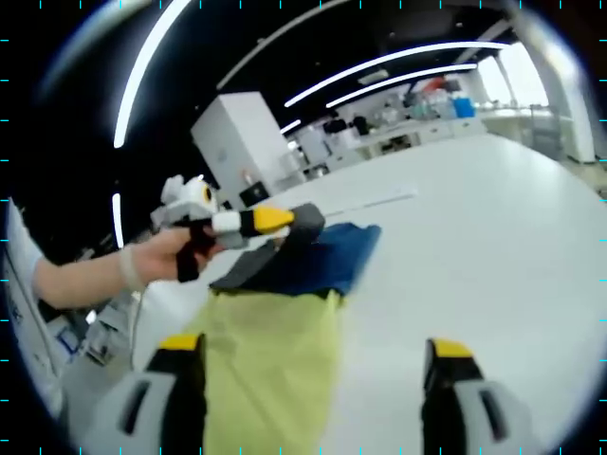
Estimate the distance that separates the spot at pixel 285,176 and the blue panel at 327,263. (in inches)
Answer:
105.7 inches
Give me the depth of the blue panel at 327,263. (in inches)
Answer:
11.3 inches
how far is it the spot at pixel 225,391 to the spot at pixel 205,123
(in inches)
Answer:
139.6 inches
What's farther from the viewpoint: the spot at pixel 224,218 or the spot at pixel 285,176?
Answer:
the spot at pixel 285,176
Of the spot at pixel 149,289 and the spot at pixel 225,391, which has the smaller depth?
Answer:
the spot at pixel 225,391
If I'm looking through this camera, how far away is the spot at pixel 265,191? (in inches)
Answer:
109.3 inches
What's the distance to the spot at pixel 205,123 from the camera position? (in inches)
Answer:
96.4 inches
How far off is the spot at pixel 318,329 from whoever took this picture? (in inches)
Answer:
7.4 inches
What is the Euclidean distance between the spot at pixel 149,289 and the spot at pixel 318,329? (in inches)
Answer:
51.8 inches
